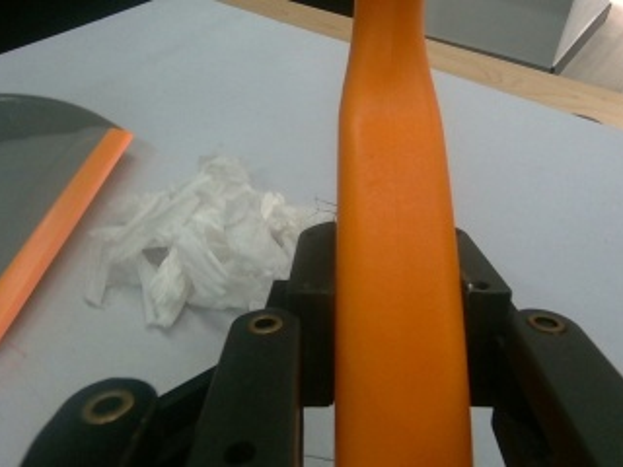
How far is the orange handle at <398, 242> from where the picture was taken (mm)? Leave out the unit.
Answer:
78
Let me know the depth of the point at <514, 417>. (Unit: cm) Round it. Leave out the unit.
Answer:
7
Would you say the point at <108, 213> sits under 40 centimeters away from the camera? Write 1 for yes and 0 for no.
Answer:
1
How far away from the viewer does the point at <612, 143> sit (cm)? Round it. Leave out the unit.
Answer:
31
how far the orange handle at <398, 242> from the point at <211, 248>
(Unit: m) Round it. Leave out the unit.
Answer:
0.16
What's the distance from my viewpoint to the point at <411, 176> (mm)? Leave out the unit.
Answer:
84
